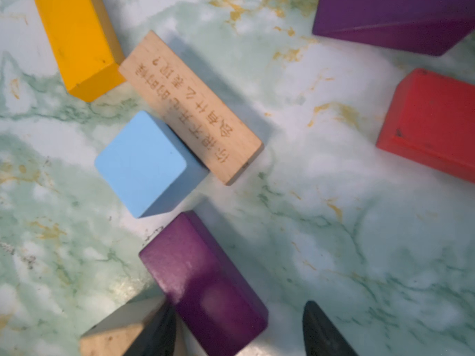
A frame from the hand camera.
Would at least one of these be false in the camera view: 'the red block at (x=461, y=128) is right of the gripper', 'the gripper is left of the red block at (x=461, y=128)'? no
Which side border of the image, left or right, has more space between it and the red block at (x=461, y=128)? left
